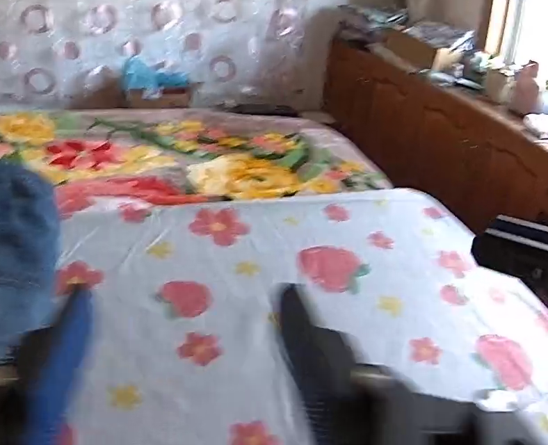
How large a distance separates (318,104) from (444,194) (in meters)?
0.987

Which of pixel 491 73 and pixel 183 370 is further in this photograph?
pixel 491 73

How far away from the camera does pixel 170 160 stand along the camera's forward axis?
1163 millimetres

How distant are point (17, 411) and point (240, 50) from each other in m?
2.158

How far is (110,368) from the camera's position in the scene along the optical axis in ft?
0.960

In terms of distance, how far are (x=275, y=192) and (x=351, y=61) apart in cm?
127.4

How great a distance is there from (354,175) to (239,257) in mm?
945

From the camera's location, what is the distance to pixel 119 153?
3.742 feet

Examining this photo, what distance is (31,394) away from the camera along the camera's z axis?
66 millimetres

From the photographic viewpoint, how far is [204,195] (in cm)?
104.6

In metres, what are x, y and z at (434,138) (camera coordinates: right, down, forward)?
(0.680, -0.328, 1.682)

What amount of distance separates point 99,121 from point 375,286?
1.131 metres

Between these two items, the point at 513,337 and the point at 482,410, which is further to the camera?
the point at 513,337

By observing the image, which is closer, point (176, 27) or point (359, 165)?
point (359, 165)

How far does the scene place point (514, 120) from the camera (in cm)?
142.9

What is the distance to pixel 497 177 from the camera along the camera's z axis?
1419 mm

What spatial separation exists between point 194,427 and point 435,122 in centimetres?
165.8

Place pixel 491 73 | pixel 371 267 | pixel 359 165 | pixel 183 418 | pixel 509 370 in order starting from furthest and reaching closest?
1. pixel 491 73
2. pixel 359 165
3. pixel 371 267
4. pixel 509 370
5. pixel 183 418

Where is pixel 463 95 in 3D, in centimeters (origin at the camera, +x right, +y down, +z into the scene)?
(79.0, -48.5, 157.9)

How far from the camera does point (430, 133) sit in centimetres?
169.6

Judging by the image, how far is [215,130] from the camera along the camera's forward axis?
1.410 m

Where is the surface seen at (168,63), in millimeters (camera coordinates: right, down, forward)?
(-496, -776, 1953)

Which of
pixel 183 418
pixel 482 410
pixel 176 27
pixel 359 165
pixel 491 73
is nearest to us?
pixel 482 410
